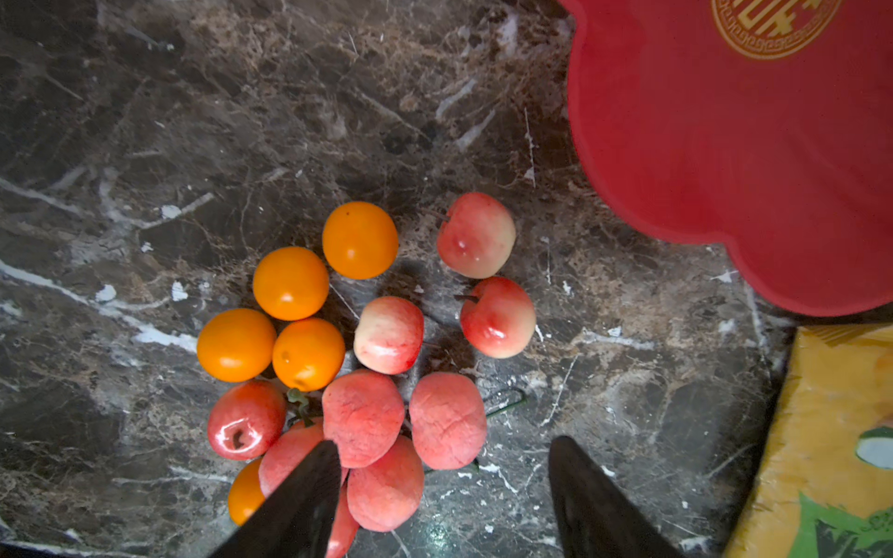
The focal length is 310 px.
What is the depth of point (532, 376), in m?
0.179
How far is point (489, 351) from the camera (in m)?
0.144
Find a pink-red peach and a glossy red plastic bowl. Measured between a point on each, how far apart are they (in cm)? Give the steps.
Pink-red peach: pixel (448, 415), depth ≈ 14.0 cm
Glossy red plastic bowl: pixel (730, 103), depth ≈ 14.7 cm
Offset in the image plane ≈ 18.9 cm
Depth offset = 14.7 - 14.0 = 0.7 cm
Distance = sqrt(offset in the image plane^2 + depth offset^2) = sqrt(18.9^2 + 0.7^2) = 18.9 cm
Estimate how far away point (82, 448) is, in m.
0.188
